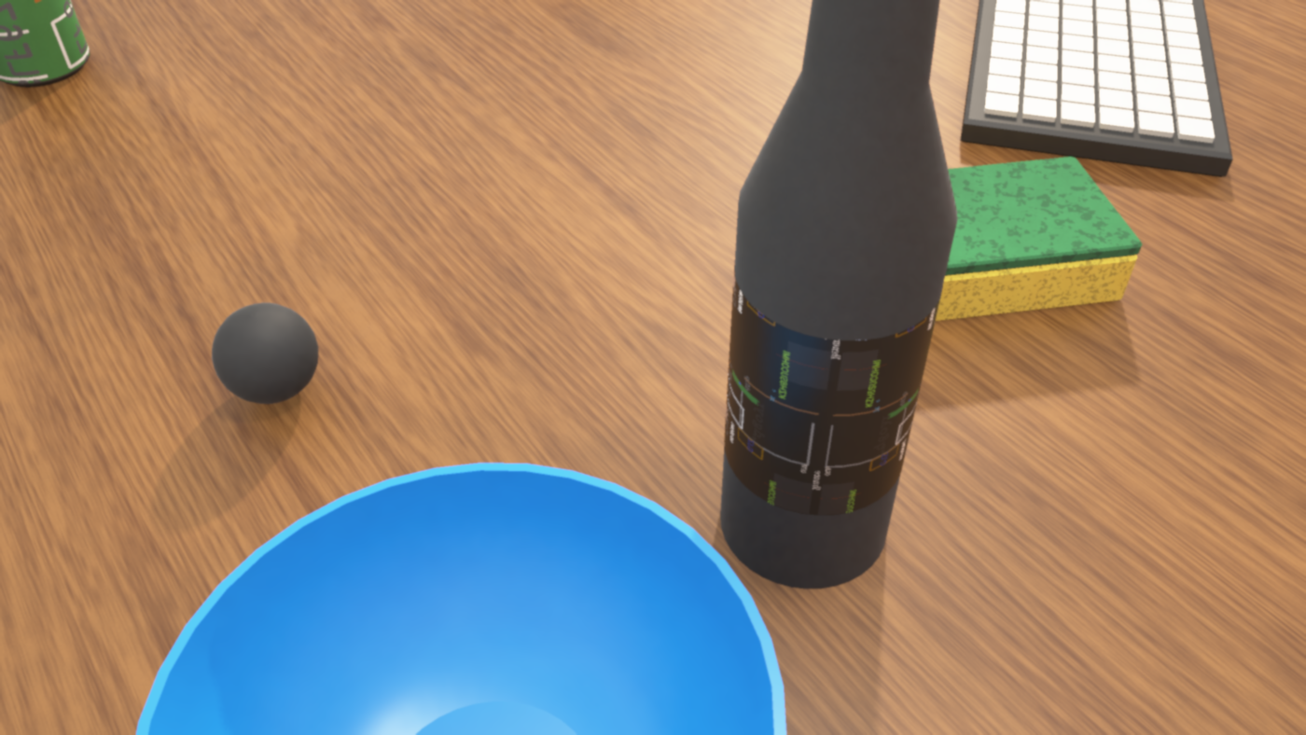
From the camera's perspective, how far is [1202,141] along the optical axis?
0.558m

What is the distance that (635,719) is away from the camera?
33.7 cm

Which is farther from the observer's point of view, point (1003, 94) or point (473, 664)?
point (1003, 94)

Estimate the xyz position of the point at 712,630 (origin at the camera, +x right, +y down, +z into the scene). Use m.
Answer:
(0.017, 0.076, 0.323)

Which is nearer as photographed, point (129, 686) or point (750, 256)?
point (750, 256)

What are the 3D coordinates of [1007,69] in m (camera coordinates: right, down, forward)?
(0.192, -0.161, 0.605)

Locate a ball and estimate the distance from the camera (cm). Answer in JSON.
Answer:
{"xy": [265, 353], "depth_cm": 42.2}

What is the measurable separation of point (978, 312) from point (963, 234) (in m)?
0.034

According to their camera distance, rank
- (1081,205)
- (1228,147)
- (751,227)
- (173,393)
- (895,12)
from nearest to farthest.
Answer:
(895,12) → (751,227) → (173,393) → (1081,205) → (1228,147)

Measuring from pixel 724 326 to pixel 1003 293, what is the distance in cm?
11.9

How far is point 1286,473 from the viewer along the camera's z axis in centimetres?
41.9

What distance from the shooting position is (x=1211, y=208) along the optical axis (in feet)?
1.776

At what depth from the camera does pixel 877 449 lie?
339 millimetres

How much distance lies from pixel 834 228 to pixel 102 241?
15.39 inches

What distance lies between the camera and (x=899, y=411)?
33.3 cm

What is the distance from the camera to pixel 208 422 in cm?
44.1

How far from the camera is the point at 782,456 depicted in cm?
34.2

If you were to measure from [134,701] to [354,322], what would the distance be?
184 mm
